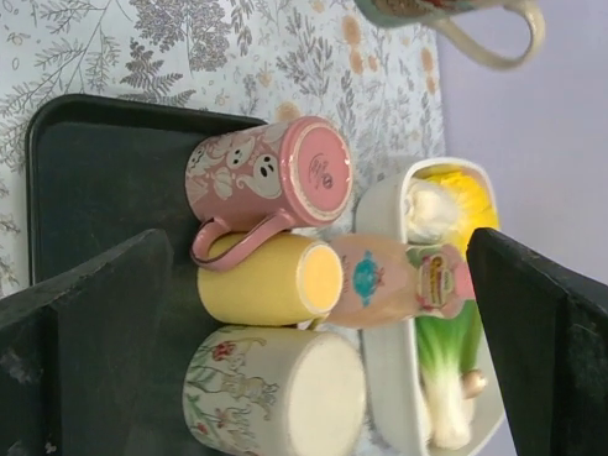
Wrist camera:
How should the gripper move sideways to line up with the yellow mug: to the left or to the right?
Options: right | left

left

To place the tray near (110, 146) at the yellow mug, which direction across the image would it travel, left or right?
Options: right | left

right

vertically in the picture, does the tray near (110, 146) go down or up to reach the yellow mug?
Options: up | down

down

